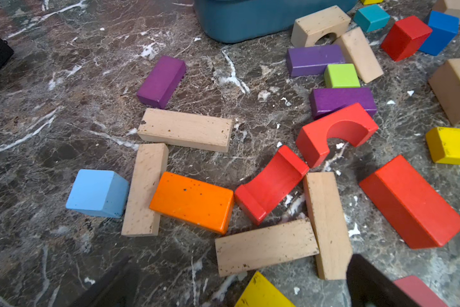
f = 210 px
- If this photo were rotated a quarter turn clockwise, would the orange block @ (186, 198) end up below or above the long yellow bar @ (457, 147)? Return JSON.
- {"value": "above"}
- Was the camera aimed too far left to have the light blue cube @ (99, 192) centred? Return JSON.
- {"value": "no"}
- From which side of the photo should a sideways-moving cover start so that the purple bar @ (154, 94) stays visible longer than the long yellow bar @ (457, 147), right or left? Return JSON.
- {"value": "right"}
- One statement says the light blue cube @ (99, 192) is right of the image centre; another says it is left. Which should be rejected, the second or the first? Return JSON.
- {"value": "the first"}
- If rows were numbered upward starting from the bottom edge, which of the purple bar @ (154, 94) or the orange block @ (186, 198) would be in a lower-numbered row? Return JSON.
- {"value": "the orange block"}
